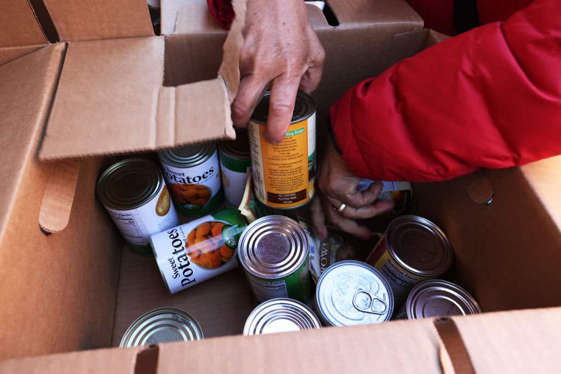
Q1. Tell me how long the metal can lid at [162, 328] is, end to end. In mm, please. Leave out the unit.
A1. 74

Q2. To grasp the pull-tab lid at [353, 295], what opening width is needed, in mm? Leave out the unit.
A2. 74

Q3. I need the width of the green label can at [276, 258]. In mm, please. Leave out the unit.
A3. 81

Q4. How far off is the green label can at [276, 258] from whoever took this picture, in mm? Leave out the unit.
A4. 441

